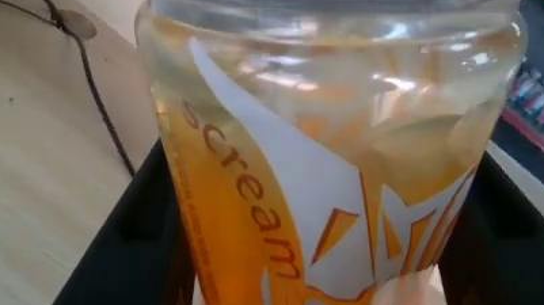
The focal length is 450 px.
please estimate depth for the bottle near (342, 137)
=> 0.069 meters
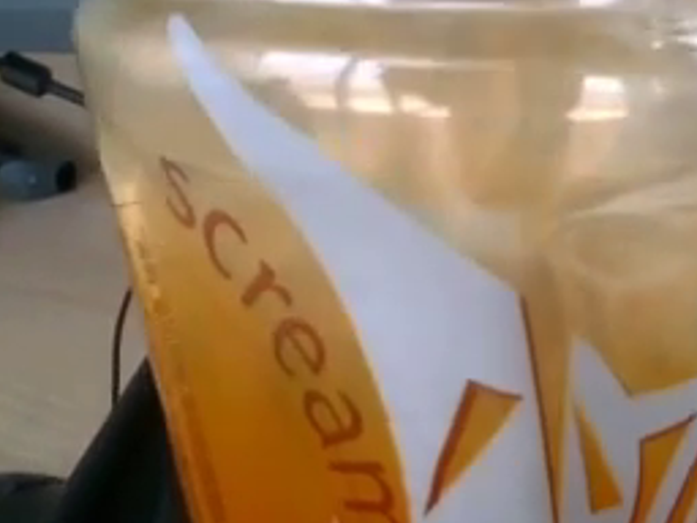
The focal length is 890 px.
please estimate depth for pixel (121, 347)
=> 0.349 meters
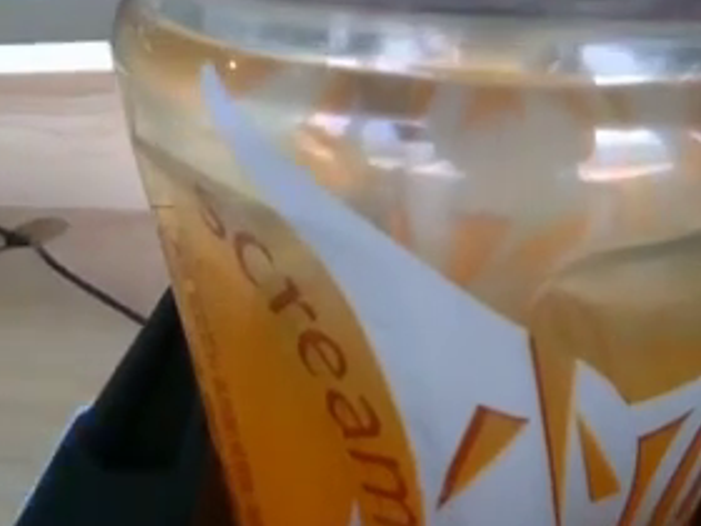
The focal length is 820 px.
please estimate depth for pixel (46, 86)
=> 0.625 meters
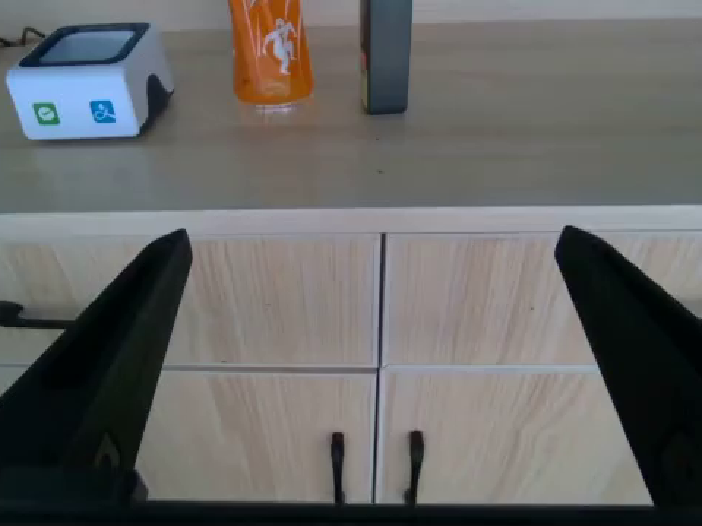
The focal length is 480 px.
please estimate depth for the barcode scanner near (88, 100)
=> 0.365 meters
